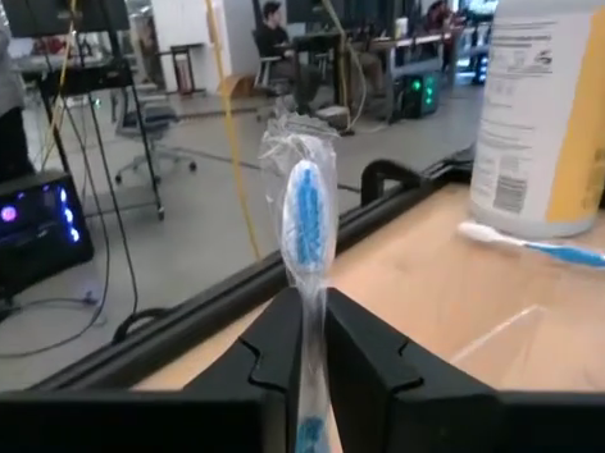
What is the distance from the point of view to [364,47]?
449.1 centimetres

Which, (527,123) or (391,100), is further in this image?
(391,100)

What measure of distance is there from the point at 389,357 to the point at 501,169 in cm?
36.1

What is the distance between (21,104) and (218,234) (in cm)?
124.3

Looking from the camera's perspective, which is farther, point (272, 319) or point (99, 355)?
point (99, 355)

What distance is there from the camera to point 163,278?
6.461 feet

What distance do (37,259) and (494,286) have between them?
2247 mm

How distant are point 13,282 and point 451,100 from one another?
4.969 m

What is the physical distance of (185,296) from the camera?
1823 mm

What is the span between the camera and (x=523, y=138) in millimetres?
360

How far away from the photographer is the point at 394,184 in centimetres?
48.6

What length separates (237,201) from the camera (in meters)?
2.832

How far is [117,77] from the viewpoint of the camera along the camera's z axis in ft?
7.507

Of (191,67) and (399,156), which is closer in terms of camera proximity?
(399,156)

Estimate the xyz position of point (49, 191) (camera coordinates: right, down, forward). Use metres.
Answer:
(-1.267, -0.177, 1.972)

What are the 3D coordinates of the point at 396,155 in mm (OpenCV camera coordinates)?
(773, -590, 3521)

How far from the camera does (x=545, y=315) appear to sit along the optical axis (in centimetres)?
28.9
